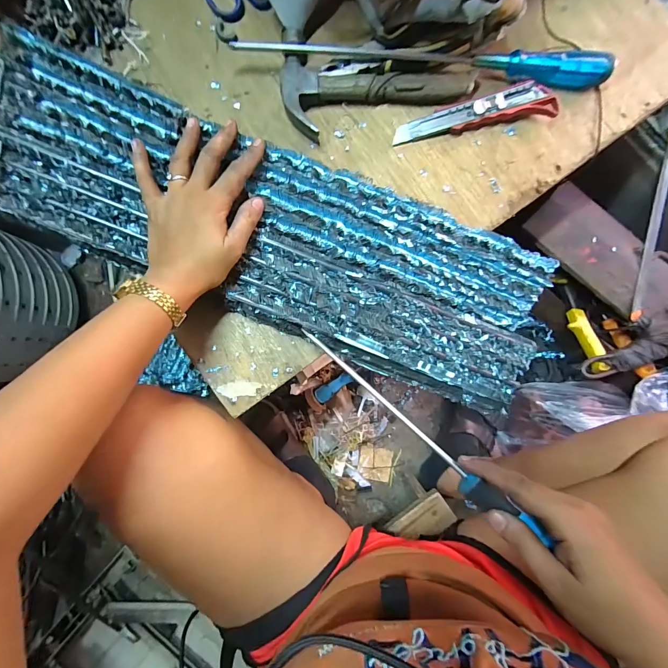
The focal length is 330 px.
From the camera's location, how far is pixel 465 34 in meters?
0.342

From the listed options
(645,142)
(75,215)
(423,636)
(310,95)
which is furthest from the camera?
(645,142)

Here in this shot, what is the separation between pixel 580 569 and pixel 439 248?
0.896 feet

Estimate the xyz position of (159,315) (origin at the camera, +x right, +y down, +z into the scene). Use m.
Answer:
(-0.145, -0.015, 0.267)

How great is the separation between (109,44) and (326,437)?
657mm

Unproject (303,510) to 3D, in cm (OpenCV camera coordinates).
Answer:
(-3.7, 20.8, 38.8)

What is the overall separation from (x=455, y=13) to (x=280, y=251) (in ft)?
0.885

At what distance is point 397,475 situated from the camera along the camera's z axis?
27.17 inches

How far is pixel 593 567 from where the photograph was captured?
22.3 centimetres

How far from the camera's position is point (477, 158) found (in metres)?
0.370

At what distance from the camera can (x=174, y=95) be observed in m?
0.356

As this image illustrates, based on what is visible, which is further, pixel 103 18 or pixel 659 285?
pixel 659 285

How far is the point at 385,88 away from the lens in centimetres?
34.9

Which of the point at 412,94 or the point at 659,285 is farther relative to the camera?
the point at 659,285

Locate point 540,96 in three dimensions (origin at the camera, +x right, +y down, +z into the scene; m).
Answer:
(0.212, -0.246, 0.356)

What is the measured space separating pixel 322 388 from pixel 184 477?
0.385 meters

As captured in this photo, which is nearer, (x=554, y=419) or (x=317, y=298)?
(x=317, y=298)

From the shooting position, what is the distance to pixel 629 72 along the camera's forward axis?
0.370m

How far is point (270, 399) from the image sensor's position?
0.654 metres

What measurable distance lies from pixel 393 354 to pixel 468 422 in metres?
0.373

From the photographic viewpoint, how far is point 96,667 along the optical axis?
0.618 meters

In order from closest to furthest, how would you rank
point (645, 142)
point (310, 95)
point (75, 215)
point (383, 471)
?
point (75, 215) → point (310, 95) → point (645, 142) → point (383, 471)

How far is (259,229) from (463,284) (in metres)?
0.213
